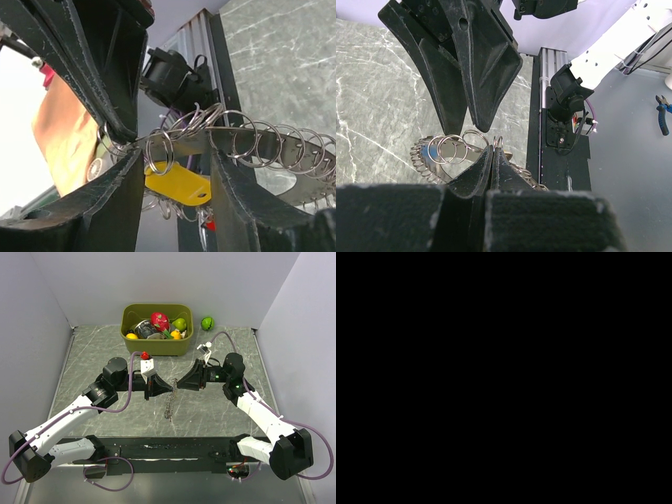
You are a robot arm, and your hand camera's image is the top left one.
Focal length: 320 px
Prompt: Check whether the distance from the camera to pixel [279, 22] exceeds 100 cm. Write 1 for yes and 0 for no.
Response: 0

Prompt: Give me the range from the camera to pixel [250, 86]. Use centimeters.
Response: approx. 54.8 cm

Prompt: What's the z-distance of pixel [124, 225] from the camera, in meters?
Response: approx. 0.106 m

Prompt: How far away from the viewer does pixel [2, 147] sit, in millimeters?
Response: approx. 1676 mm

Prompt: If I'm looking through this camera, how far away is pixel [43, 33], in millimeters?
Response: approx. 164 mm

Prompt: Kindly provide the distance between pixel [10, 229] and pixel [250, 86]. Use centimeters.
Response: approx. 53.7 cm

